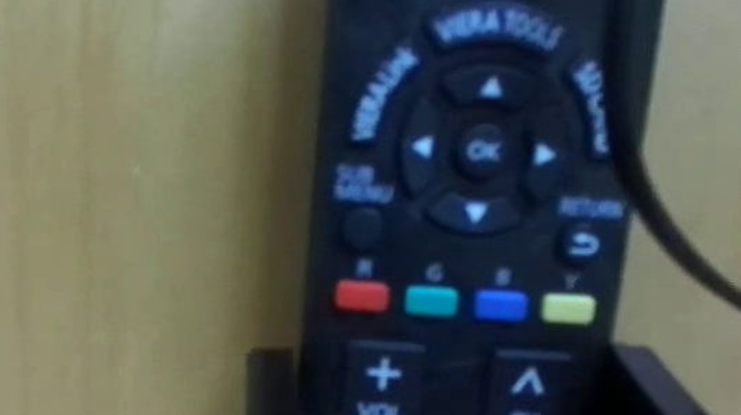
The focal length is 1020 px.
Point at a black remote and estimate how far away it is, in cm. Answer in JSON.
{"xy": [468, 205], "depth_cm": 15.3}
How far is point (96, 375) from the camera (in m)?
0.18
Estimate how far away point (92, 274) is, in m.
0.18
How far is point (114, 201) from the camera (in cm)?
17.8
